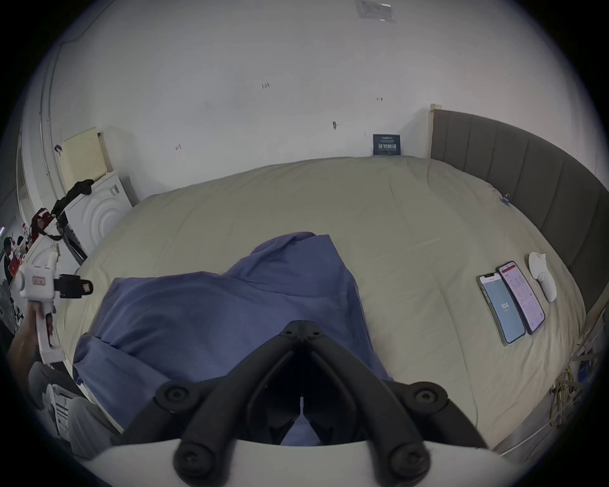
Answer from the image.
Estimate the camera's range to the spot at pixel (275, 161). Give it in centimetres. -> 97cm, roughly.
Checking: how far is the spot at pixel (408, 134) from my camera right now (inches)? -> Maybe 33in.
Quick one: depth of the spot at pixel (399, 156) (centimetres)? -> Estimated at 84cm.
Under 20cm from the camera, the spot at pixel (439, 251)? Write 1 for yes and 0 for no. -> 0
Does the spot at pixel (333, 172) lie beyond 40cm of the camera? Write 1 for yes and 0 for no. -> 1
